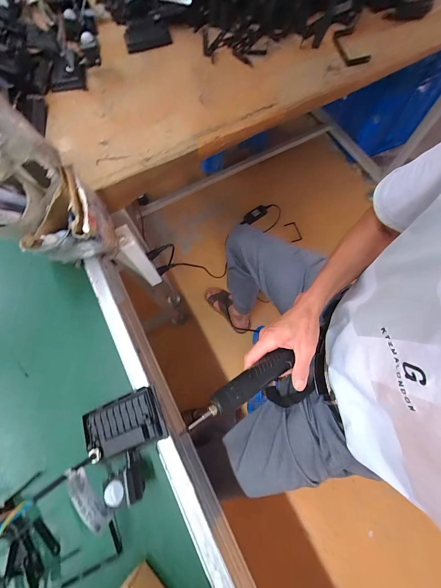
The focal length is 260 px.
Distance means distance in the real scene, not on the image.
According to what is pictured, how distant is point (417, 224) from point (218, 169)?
1267 mm

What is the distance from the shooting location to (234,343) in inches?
47.32

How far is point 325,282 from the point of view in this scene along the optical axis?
16.38 inches

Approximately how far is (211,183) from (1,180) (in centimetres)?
114.9

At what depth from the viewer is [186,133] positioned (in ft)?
1.711

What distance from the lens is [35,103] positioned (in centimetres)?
55.4

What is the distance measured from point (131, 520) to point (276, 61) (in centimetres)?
90.1

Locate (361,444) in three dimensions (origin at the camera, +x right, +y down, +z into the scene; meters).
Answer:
(0.203, 0.217, 0.377)

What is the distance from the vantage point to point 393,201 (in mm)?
337

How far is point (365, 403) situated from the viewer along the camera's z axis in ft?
1.155

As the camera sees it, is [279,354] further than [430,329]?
Yes

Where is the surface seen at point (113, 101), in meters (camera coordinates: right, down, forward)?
(-0.229, -0.411, 0.557)

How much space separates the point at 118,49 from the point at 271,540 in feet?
5.119

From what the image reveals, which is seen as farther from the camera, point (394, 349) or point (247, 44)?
point (247, 44)

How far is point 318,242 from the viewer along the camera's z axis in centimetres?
188.1

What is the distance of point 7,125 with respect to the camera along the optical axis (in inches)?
11.11

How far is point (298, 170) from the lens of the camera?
5.124ft

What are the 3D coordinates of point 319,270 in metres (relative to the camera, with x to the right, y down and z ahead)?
(0.242, -0.056, 0.638)

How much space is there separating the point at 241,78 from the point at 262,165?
90.2 cm

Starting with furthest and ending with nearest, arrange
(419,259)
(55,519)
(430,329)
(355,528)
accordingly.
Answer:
(355,528)
(55,519)
(419,259)
(430,329)

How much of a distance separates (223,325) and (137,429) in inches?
34.32

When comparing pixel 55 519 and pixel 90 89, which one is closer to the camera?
pixel 55 519

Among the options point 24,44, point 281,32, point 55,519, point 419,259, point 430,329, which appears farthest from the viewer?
point 281,32
